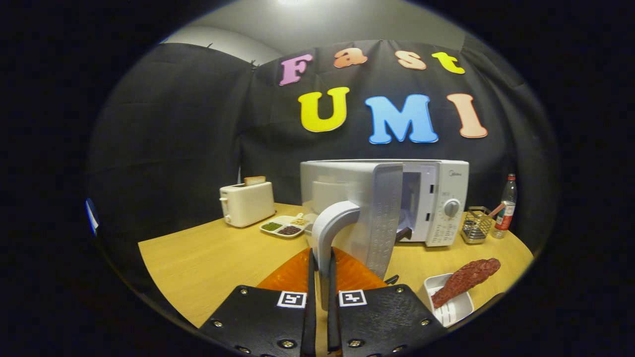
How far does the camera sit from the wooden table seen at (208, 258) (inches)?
11.7
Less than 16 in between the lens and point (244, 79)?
No.
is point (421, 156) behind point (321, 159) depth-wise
No.
